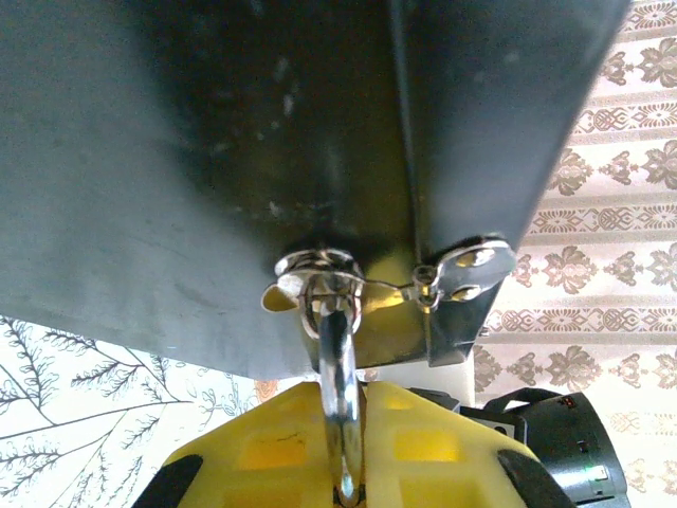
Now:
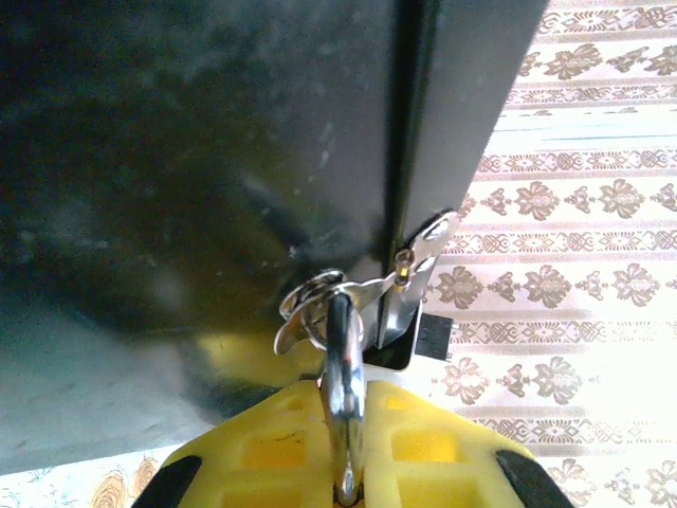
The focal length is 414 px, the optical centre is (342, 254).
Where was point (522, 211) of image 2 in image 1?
[646, 77]
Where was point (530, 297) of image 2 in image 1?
[649, 179]
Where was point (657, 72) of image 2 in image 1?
out of view
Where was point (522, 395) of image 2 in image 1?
[633, 283]
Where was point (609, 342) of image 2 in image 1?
out of view
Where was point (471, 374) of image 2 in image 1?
[576, 263]
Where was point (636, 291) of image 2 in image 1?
out of view
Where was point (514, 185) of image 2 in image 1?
[639, 46]
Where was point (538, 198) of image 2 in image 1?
[670, 59]
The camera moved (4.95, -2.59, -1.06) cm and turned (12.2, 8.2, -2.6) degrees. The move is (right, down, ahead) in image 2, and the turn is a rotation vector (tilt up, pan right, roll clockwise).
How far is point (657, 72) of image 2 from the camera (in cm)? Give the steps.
In image 1: out of view, so can't triangulate
Depth by eye ≈ 57.0 cm
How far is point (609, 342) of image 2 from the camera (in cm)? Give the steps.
In image 1: out of view, so can't triangulate
Depth by eye ≈ 61.6 cm
